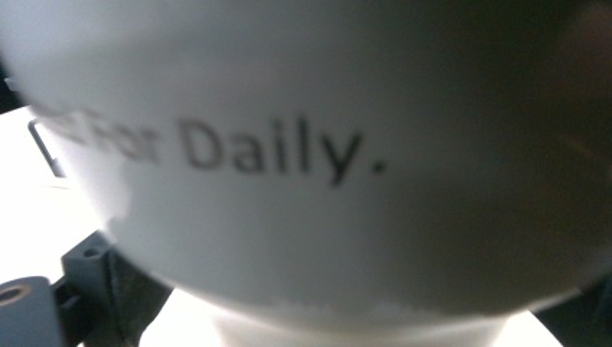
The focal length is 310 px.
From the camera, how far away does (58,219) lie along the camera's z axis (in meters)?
0.28

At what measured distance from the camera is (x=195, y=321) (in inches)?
7.61

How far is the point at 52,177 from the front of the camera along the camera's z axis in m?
0.35

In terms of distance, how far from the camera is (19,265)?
0.786ft

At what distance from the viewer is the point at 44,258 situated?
0.24 m

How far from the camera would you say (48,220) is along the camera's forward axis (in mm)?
284
